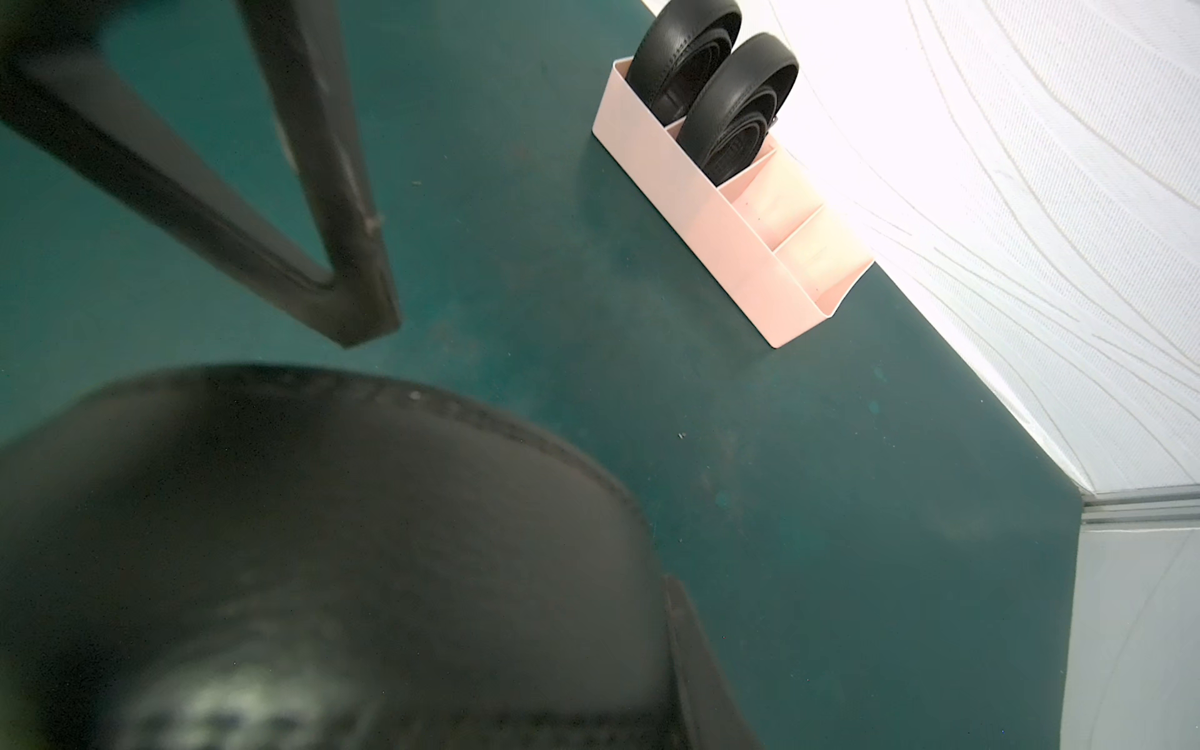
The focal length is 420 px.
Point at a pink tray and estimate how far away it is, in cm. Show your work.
Location: (731, 225)
Edge pixels: (675, 229), (776, 143)
Span in the image = √((776 − 675)² + (229 − 143)²) = 133 px
True span ≈ 14.0 cm
Distance = focal length × true span / span in the image = 420 × 14.0 / 133 = 44.2 cm
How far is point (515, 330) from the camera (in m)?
0.347
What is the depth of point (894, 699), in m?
0.357
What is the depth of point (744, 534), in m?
0.360
